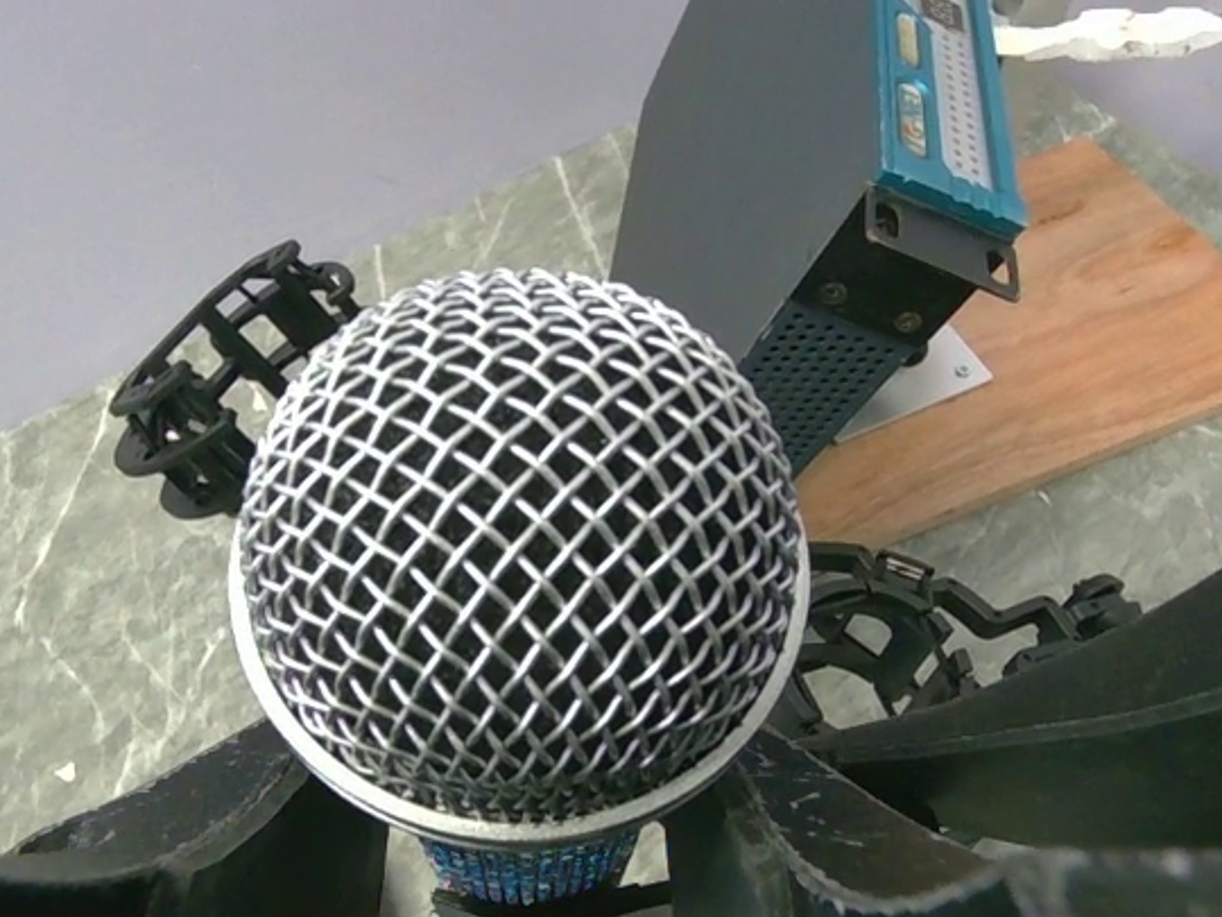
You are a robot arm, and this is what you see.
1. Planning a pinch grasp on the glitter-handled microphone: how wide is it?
Around 5.5 cm
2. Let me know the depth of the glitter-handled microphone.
Around 8.3 cm
